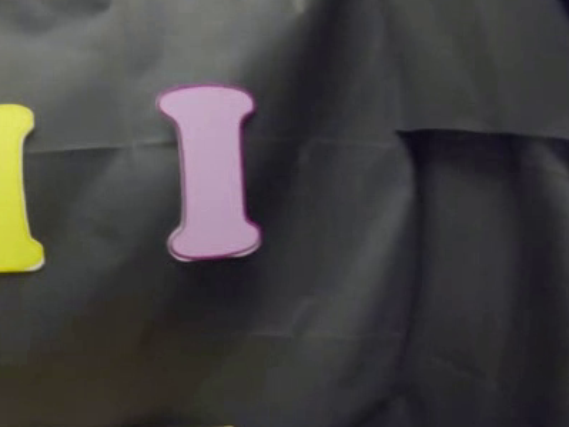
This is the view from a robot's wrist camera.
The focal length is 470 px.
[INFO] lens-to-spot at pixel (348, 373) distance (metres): 0.97
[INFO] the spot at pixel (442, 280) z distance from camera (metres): 1.00
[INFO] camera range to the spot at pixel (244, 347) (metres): 0.88
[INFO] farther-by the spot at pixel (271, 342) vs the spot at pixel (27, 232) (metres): 0.17
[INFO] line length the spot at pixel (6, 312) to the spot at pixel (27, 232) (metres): 0.17
